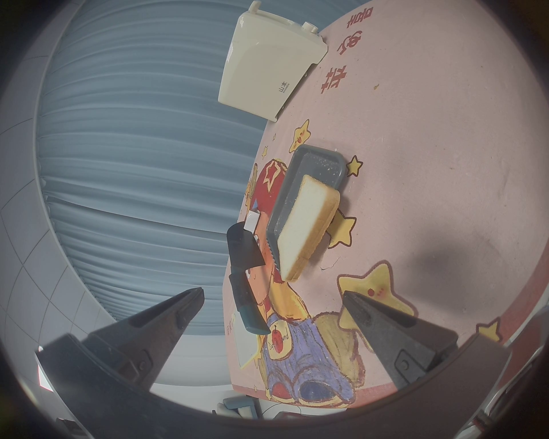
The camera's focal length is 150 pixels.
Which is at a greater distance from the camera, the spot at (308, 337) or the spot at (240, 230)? The spot at (240, 230).
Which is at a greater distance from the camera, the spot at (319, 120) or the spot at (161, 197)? The spot at (161, 197).
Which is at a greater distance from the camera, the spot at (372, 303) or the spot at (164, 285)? The spot at (164, 285).
